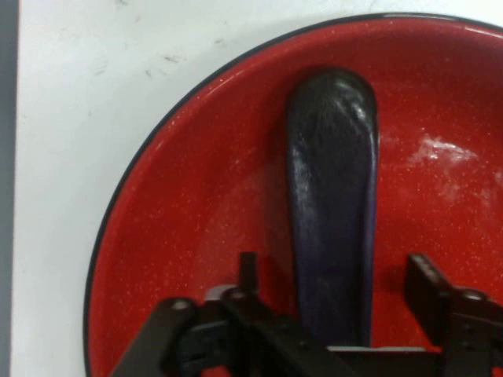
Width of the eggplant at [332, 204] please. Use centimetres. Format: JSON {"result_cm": 3.4}
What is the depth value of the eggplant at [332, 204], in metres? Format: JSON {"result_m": 0.192}
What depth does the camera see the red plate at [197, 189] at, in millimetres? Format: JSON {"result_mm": 227}
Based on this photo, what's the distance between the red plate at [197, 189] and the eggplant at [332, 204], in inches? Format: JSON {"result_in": 2.7}
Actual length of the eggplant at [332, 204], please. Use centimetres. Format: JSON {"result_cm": 11.3}
